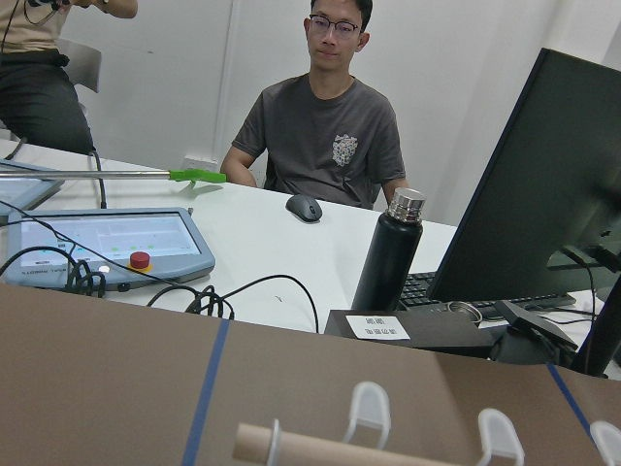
[request] For point (38,129) and point (402,23), whose distance to the camera is larger?
[reply] Of point (38,129) and point (402,23), the one with the larger depth is point (402,23).
[request] For my depth test, please say which of point (477,379) and point (411,83) is the farther object.
[reply] Of the pair point (477,379) and point (411,83), the one farther out is point (411,83).
[request] What is the depth value of point (187,130) in feet?
[reply] The depth of point (187,130) is 7.6 ft.
[request] How long would a straight line from point (411,83) to point (187,130) be in feet?
[reply] A straight line from point (411,83) to point (187,130) would be 3.8 ft long.
[request] Which sits closer to the camera, point (93,83) or point (501,16), in this frame?
[reply] Of the two, point (93,83) and point (501,16), the one nearest the camera is point (93,83).
[request] Estimate how far point (93,83) lies from point (501,16) in the physical scene. Answer in feet.
[reply] Going straight from point (501,16) to point (93,83) covers 6.0 ft.
